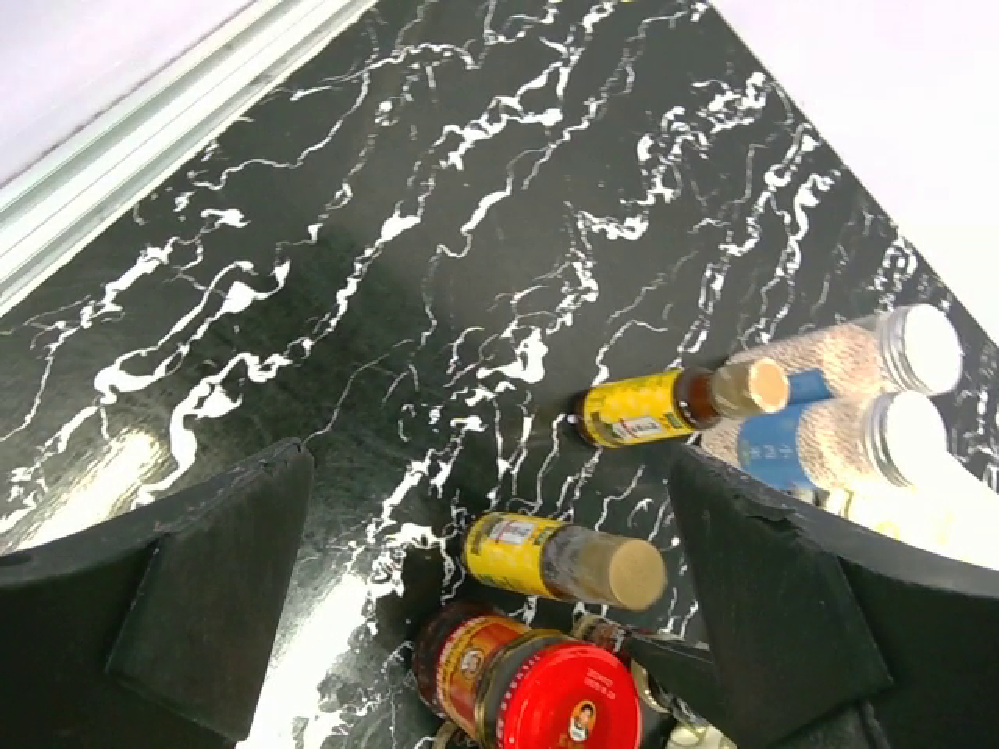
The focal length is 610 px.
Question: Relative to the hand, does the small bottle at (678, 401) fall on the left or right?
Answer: Right

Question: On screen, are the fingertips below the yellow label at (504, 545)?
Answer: No

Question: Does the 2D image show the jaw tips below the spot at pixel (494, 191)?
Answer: Yes

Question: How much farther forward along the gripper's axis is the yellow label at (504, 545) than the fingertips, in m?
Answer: About 0.060 m

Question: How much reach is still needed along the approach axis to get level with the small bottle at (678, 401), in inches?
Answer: About 5.0 in

